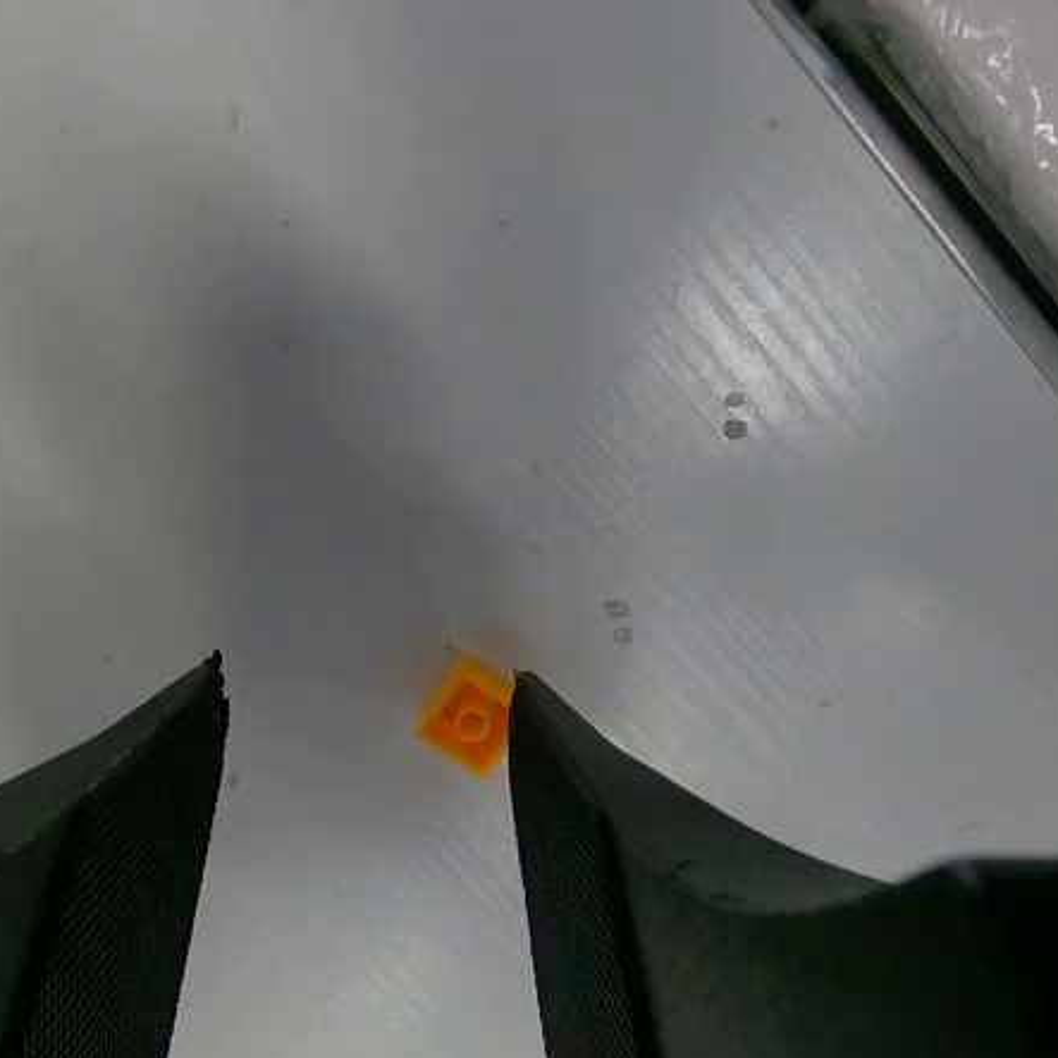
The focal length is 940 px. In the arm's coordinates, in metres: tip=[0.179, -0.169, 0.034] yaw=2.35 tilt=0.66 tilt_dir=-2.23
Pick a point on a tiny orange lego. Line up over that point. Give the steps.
Tiny orange lego: pixel (469, 712)
Going straight down, the gripper lands at: (388, 630)
Offset right in the image: about 0.016 m
Offset up in the image: about -0.013 m
Image right, in the arm's axes = (cos(yaw), sin(yaw)) = (cos(2.35), sin(2.35)) = (-0.703, 0.711)
Image up, in the arm's axes = (-sin(yaw), cos(yaw)) = (-0.711, -0.703)
Move = offset right * image right + offset up * image up = 0.016 * (-0.703, 0.711) + (-0.013) * (-0.711, -0.703) = (-0.002, 0.021) m
New position = tip + move = (0.179, -0.169) + (-0.002, 0.021) = (0.177, -0.148) m
Length of the move = sqrt((-0.002)^2 + 0.021^2) = 0.021 m
Lined up to begin with (within 0.02 m)? 0.021 >= 0.02, so no
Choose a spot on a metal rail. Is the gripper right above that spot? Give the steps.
Metal rail: pixel (956, 228)
Going straight down, the gripper lands at: (388, 630)
Offset right in the image: about 0.096 m
Offset up in the image: about 0.075 m
Image right, in the arm's axes = (cos(yaw), sin(yaw)) = (cos(2.35), sin(2.35)) = (-0.703, 0.711)
Image up, in the arm's axes = (-sin(yaw), cos(yaw)) = (-0.711, -0.703)
Move = offset right * image right + offset up * image up = 0.096 * (-0.703, 0.711) + 0.075 * (-0.711, -0.703) = (-0.121, 0.016) m
New position = tip + move = (0.179, -0.169) + (-0.121, 0.016) = (0.058, -0.153) m
Length of the move = sqrt((-0.121)^2 + 0.016^2) = 0.122 m
Lined up (within 0.02 m)? 0.122 >= 0.02, so no
